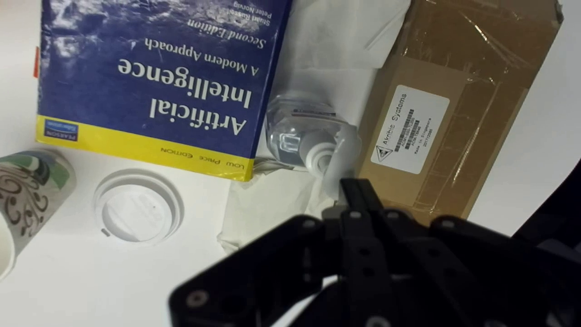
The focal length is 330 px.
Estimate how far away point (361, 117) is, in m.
0.36
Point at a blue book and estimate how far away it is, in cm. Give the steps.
Pixel: (158, 67)
Opposite edges: (39, 80), (269, 90)
Apparent size = √((269 - 39)² + (90 - 80)²) = 230 px
True size ≈ 18.4 cm
Distance from the camera = focal length × true size / apparent size = 330 × 18.4 / 230 = 26.4 cm
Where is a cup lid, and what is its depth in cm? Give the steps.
Pixel: (138, 205)
Opposite edges: (137, 170), (137, 245)
Apparent size = 245 - 170 = 75 px
True size ≈ 8.3 cm
Distance from the camera = focal length × true size / apparent size = 330 × 8.3 / 75 = 36.5 cm
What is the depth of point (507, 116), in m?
0.31
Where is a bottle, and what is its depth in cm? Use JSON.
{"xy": [313, 142], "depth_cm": 22.3}
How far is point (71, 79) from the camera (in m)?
0.27
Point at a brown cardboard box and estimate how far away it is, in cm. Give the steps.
Pixel: (456, 75)
Opposite edges: (386, 62), (512, 123)
Apparent size = √((512 - 386)² + (123 - 62)²) = 140 px
True size ≈ 13.1 cm
Distance from the camera = focal length × true size / apparent size = 330 × 13.1 / 140 = 30.9 cm
